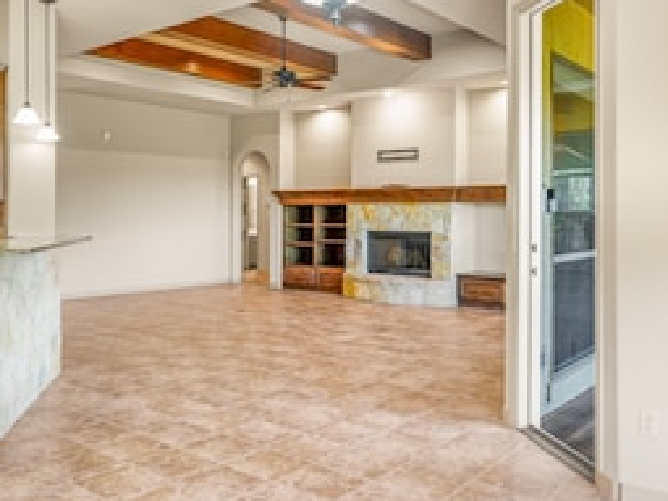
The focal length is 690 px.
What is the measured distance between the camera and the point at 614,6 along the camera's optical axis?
3071mm

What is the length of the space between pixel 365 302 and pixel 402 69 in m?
3.17

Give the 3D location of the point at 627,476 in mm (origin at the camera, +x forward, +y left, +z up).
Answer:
(3220, -1188, -934)

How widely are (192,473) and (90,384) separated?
186 cm

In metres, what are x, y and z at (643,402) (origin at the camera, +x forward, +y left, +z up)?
(3.17, -1.24, -0.62)

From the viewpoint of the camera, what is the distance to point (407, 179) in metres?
9.89

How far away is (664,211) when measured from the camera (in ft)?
10.0

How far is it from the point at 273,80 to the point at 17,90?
4.51 m

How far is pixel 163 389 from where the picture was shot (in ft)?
15.6

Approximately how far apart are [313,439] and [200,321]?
411cm

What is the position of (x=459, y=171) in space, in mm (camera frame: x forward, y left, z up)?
(9434, -1559, 1076)

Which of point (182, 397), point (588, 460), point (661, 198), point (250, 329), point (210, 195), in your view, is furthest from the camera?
point (210, 195)

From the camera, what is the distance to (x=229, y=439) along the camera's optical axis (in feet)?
12.5

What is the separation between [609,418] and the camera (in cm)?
328

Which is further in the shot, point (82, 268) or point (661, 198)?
point (82, 268)

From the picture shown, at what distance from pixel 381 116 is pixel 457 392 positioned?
5.83 meters

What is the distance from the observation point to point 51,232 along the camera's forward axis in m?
5.50

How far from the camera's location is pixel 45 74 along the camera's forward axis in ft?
17.6

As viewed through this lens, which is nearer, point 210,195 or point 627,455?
point 627,455

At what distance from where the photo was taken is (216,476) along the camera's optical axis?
3.28m

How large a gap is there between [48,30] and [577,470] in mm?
4874

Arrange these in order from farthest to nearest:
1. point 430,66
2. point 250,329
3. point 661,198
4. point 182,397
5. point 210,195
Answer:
point 210,195, point 430,66, point 250,329, point 182,397, point 661,198

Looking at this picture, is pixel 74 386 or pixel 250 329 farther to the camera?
pixel 250 329
